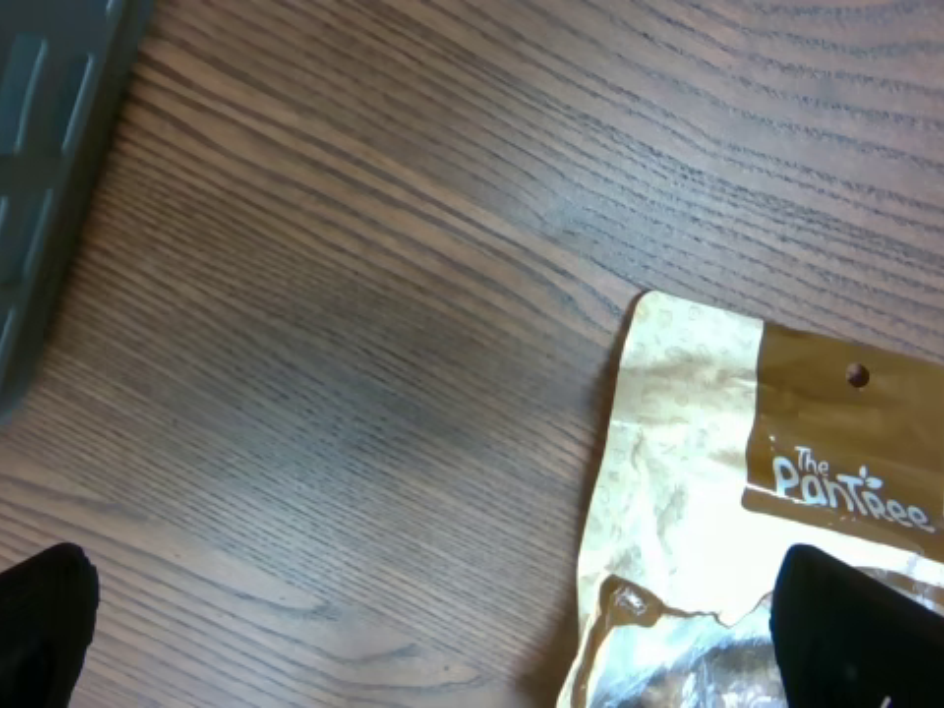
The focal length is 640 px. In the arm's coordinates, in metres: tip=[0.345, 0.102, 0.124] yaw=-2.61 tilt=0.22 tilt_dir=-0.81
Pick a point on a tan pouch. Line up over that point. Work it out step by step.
Tan pouch: at (799, 439)
Going straight down, the gripper lands at: (441, 362)
Error right in the image: about 0.116 m
Error up in the image: about -0.018 m
Image right, in the arm's axes = (cos(yaw), sin(yaw)) = (cos(-2.61), sin(-2.61)) = (-0.862, -0.507)
Image up, in the arm's axes = (-sin(yaw), cos(yaw)) = (0.507, -0.862)
Move = error right * image right + error up * image up = 0.116 * (-0.862, -0.507) + (-0.018) * (0.507, -0.862) = (-0.109, -0.043) m
New position = tip + move = (0.345, 0.102) + (-0.109, -0.043) = (0.236, 0.059) m
Length of the move = sqrt((-0.109)^2 + (-0.043)^2) = 0.117 m
Lined up before the move (within 0.02 m)? 0.117 >= 0.02, so no
